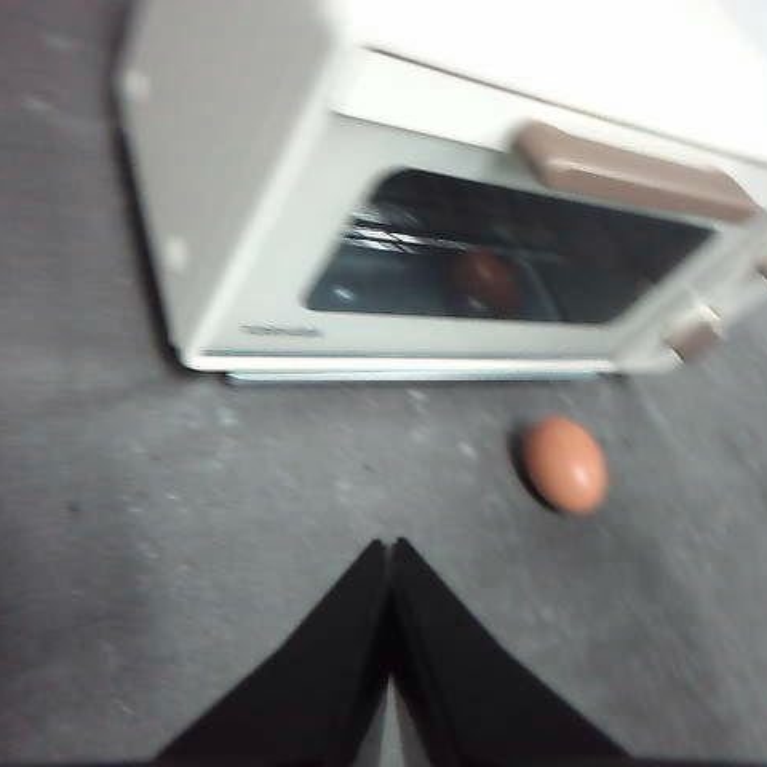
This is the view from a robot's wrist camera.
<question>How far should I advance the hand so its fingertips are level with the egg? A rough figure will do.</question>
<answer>27 cm</answer>
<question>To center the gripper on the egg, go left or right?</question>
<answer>Right</answer>
